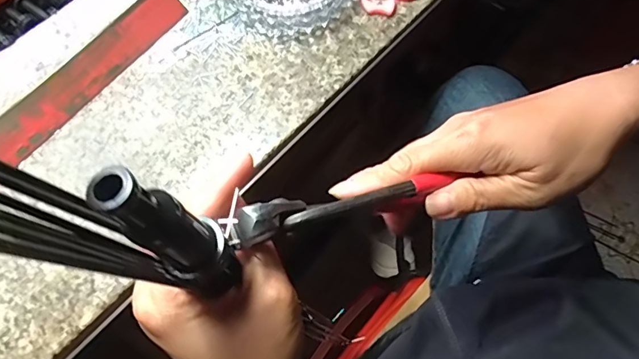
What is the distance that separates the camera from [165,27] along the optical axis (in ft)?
1.373

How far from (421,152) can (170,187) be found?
220 millimetres

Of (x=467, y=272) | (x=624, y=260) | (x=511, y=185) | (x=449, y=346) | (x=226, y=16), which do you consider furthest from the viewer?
(x=624, y=260)

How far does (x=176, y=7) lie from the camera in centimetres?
42.4

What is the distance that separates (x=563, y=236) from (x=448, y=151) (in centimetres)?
29.6

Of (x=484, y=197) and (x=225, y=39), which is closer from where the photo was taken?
(x=484, y=197)

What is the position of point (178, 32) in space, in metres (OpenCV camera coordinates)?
(-0.134, -0.140, 0.421)

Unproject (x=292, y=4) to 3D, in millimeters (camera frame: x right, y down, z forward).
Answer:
(-26, -166, 419)

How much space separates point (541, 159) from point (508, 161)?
0.015 metres

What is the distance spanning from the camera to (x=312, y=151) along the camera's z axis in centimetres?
115.1

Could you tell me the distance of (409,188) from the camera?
8.96 inches

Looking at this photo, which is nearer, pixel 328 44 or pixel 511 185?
pixel 511 185

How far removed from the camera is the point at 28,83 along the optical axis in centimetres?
40.4

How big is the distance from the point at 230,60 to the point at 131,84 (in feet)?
0.300

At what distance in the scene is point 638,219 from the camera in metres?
1.160

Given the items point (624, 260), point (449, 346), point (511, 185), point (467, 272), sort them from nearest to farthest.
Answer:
point (511, 185)
point (449, 346)
point (467, 272)
point (624, 260)

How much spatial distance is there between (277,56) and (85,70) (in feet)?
0.553

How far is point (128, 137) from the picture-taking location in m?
0.384

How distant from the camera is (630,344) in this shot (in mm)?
240

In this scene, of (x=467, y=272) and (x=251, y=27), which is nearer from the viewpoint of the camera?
(x=251, y=27)

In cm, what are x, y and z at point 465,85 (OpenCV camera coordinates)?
(16.7, -10.8, 50.8)

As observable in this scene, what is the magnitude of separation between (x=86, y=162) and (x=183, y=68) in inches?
4.60

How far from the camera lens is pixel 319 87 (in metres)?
0.398
